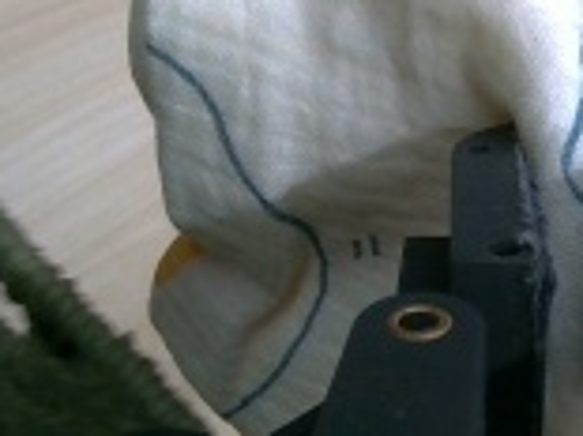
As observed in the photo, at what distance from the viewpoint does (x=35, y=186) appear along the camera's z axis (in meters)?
0.299

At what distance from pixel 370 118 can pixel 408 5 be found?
0.017 metres

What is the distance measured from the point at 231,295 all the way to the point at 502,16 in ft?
0.238

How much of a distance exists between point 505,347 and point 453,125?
0.041 metres

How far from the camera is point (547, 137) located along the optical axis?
9.2 centimetres

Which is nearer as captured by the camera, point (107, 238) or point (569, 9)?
point (569, 9)

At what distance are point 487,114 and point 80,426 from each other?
0.136 metres

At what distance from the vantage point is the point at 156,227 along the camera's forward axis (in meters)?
0.305

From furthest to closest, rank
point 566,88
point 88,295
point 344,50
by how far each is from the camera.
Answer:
point 88,295
point 344,50
point 566,88

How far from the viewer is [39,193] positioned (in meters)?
0.298

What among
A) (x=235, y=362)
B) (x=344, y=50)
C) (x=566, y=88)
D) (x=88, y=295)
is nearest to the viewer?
(x=566, y=88)

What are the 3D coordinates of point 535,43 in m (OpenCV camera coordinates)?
(0.029, -0.021, 0.092)

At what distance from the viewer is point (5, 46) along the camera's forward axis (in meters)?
0.319

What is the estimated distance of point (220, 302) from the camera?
0.147m

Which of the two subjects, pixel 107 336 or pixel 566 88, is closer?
pixel 566 88

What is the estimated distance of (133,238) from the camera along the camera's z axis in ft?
0.987

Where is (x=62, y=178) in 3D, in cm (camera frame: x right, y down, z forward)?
(-7.6, -1.4, 30.3)

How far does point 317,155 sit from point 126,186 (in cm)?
20.1

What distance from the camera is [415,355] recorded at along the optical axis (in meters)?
0.066

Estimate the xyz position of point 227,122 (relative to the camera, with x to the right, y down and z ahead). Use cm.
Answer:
(-0.8, -1.4, 11.9)

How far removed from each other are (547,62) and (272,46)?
0.041 m

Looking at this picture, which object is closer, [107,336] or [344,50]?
[344,50]

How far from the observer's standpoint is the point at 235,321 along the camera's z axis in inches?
5.78
